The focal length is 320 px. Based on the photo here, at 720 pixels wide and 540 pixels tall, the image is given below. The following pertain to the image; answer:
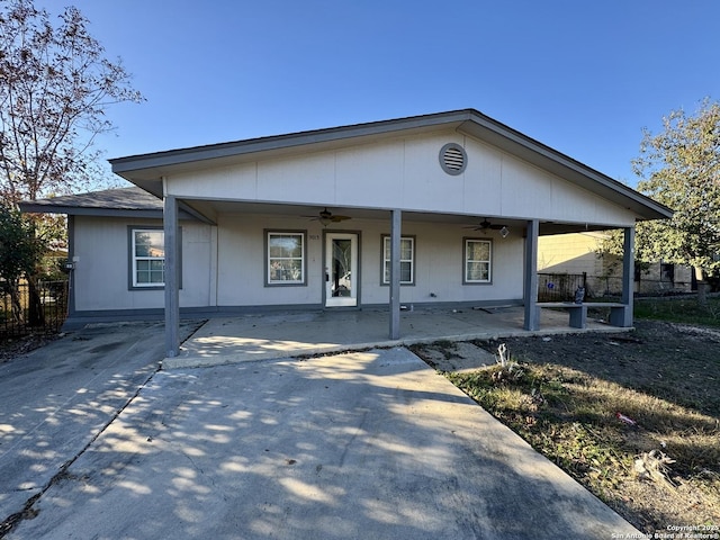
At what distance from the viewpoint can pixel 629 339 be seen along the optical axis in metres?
6.93

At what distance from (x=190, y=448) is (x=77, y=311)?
23.2ft

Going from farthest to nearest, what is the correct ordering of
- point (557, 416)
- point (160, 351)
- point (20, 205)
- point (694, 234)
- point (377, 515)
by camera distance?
point (694, 234) → point (20, 205) → point (160, 351) → point (557, 416) → point (377, 515)

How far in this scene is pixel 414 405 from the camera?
3693 mm

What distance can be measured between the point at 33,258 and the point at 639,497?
33.1ft

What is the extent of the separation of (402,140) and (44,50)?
33.4 feet

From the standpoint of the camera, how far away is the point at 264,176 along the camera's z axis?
5.21 metres

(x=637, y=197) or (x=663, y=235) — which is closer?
(x=637, y=197)

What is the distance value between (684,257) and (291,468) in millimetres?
12856

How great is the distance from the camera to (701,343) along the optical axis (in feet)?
21.9

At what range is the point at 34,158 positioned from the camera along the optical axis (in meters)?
8.97

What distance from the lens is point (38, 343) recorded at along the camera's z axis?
20.9ft

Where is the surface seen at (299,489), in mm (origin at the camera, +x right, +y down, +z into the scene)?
(-436, 1594, 2338)

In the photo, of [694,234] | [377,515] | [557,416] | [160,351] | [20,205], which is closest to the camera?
[377,515]

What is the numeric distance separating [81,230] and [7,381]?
4.38 metres

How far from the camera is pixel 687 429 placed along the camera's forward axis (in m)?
3.27

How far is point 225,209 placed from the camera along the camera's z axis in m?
7.58

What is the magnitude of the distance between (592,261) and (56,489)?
755 inches

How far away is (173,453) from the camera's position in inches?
109

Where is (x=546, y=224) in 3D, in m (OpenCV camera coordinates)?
(5.12, -1.25, 8.88)

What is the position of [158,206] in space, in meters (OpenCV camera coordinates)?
(-4.86, -1.53, 7.76)

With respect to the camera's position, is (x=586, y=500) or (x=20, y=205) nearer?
(x=586, y=500)

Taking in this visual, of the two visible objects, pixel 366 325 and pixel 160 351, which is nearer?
pixel 160 351
